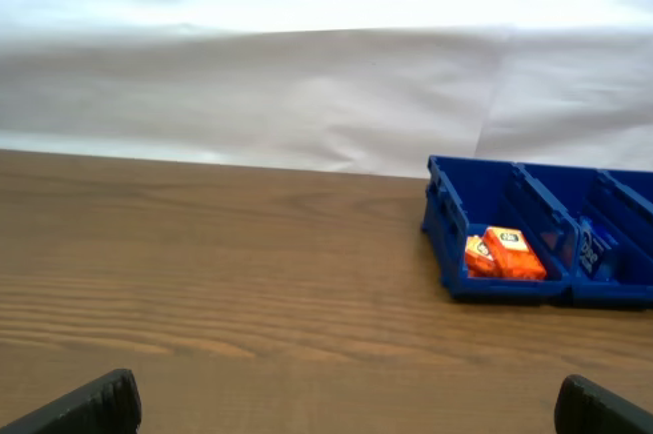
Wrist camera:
Q: How far apart are the fingertips and the orange translucent candy box seen at (517, 261)? No need to be exact.
A: roughly 32 centimetres
